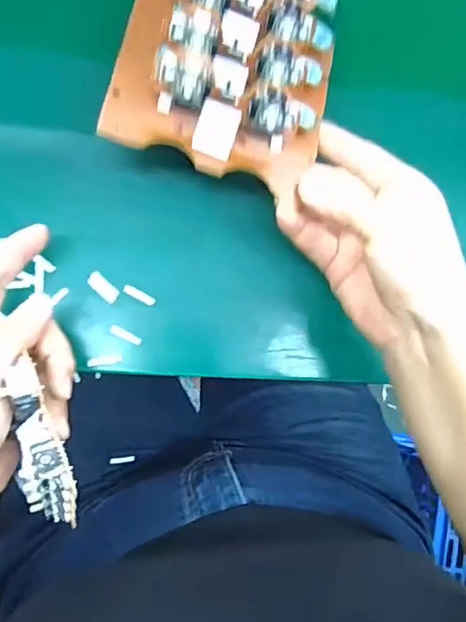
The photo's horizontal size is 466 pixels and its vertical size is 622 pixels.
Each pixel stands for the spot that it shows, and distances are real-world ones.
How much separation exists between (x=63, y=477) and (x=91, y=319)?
13.7cm

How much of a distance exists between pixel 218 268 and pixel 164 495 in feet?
0.588

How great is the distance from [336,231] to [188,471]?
0.715 feet

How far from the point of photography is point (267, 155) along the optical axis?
0.324 meters

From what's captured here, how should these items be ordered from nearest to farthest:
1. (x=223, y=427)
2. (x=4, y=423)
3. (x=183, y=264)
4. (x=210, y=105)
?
(x=4, y=423)
(x=210, y=105)
(x=183, y=264)
(x=223, y=427)

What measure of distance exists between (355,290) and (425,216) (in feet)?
0.180

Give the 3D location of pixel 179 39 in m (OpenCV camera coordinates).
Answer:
(-0.027, -0.133, 0.293)

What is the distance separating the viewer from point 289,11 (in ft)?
1.037

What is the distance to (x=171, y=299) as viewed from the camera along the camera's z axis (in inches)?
15.11

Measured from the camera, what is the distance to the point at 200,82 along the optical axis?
0.283 metres

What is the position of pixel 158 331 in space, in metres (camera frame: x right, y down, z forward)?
(-0.052, 0.015, 0.383)

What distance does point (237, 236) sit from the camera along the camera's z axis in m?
0.395

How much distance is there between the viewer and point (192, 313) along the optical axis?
0.391m

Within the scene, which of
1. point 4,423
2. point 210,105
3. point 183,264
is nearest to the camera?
point 4,423

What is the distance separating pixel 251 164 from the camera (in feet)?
1.054

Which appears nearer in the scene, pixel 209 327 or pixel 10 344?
pixel 10 344

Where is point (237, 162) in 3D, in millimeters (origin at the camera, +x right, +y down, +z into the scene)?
(3, -81, 319)

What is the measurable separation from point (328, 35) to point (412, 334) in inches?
7.61

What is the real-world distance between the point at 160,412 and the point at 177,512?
158 mm

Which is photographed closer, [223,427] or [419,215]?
[419,215]

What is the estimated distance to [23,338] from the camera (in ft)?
0.950

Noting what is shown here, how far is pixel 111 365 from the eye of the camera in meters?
0.373
